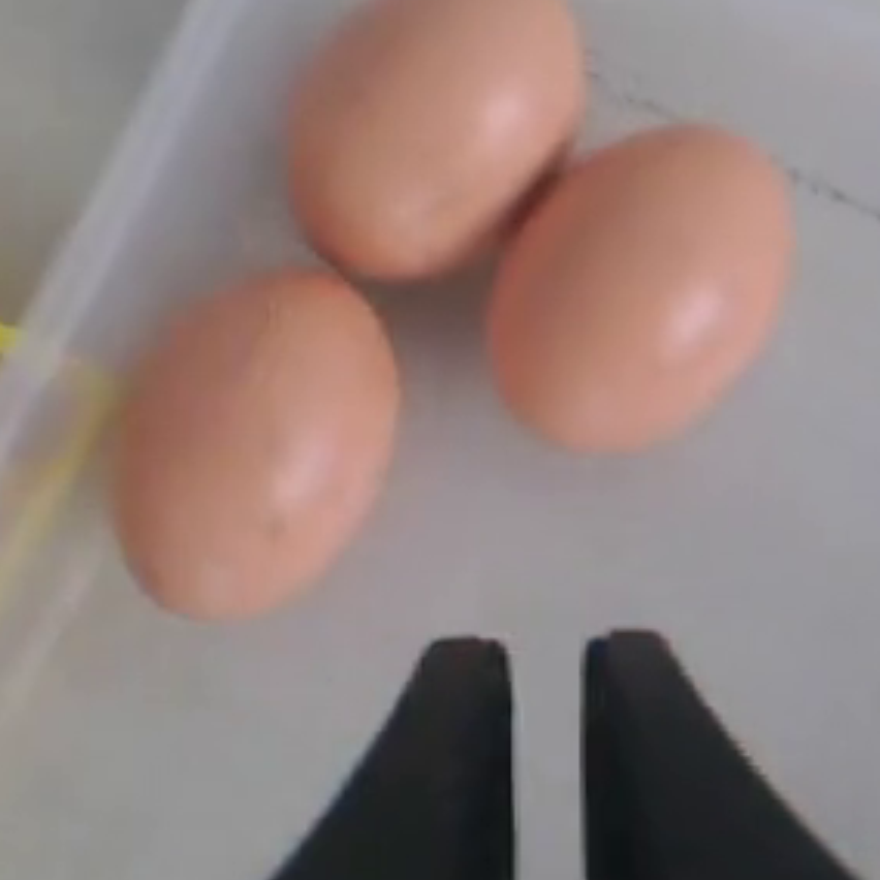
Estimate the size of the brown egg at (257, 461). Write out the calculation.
Physical size ≈ 5.3 cm
Opposite edges: (257, 277), (257, 611)
Size in pixels = 611 − 277 = 334 px
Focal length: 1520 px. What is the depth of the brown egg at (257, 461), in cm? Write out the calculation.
Distance = focal length × physical size / size in pixels = 1520 × 5.3 / 334 = 24.1 cm
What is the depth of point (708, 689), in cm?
26.5
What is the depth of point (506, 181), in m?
0.241
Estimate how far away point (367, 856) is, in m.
0.085
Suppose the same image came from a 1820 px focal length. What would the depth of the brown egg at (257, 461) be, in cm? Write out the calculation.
Distance = focal length × physical size / size in pixels = 1820 × 5.3 / 334 = 28.9 cm
